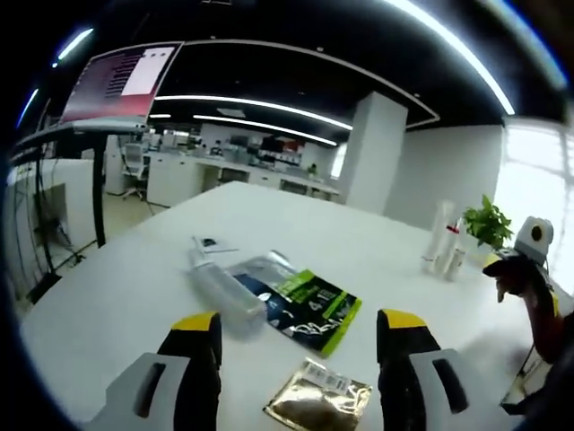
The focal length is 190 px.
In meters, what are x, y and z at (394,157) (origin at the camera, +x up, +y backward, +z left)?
(1.129, -2.655, -1.600)

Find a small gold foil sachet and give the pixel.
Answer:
[318,404]

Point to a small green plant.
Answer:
[487, 223]

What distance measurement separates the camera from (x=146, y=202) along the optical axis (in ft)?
7.572

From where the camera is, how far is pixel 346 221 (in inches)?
28.31

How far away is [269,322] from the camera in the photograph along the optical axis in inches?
6.36

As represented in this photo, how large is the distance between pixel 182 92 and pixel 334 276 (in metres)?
5.632

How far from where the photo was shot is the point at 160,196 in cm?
227.5

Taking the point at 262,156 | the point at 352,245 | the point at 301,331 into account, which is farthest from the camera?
the point at 262,156

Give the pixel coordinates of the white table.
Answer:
[134,287]

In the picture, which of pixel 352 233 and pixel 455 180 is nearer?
pixel 352 233

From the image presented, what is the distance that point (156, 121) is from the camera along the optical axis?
152.44 inches

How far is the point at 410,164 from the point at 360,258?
154.12 inches

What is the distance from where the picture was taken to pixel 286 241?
0.371 meters

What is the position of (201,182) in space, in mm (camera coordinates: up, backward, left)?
(672, -2584, 1433)

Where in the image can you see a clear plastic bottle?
(220, 287)

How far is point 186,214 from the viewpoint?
1.189 ft

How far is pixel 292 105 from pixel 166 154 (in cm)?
331.6

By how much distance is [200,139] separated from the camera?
4.776 m

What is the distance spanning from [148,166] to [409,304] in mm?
3382

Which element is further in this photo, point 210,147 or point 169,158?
point 210,147

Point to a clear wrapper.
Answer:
(265, 267)
